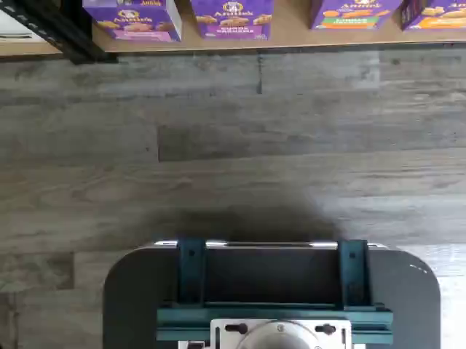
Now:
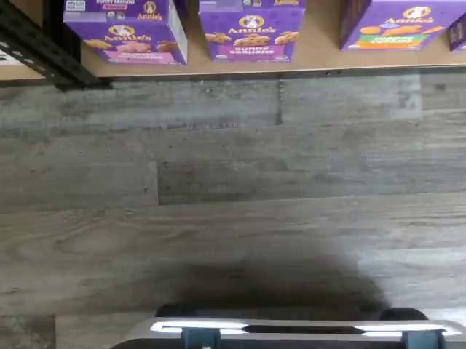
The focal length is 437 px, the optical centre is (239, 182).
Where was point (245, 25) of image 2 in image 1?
[228, 9]
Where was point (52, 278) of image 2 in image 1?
[71, 221]
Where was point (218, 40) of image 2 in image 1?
[206, 21]
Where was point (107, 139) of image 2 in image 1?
[114, 105]
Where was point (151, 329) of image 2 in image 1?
[155, 244]
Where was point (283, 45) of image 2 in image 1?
[261, 25]
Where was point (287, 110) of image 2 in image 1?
[267, 82]
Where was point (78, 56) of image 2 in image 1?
[90, 34]
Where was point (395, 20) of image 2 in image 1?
[348, 5]
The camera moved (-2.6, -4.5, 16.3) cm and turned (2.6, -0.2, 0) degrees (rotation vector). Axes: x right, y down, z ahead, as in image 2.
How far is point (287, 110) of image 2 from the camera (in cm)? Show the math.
Match in image 1: (267, 82)
Lens distortion: small
Without the rotation = (267, 82) rotated by (-2.6, 0.2, 0) degrees = (268, 103)
Shift in x = 268 - 287 = -19 px
Pixels from centre = 268 - 239 = 29 px
Depth = (focal length * move right - pixels from centre * move ahead) / shift = (437 * (-2.6) - 29 * 16.3) / (-19) = (-1136.2 - 472.7) / (-19) = -1608.9 / (-19) = 84.7 cm
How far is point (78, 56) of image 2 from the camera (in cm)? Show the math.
Match in image 1: (90, 34)
Lens distortion: small
Without the rotation = (90, 34) rotated by (-2.6, 0.2, 0) degrees = (94, 56)
Shift in x = 94 - 78 = 16 px
Pixels from centre = 94 - 239 = -145 px
Depth = (focal length * move right - pixels from centre * move ahead) / shift = (437 * (-2.6) - (-145) * 16.3) / 16 = (-1136.2 - (-2363.5)) / 16 = 1227.3 / 16 = 76.7 cm
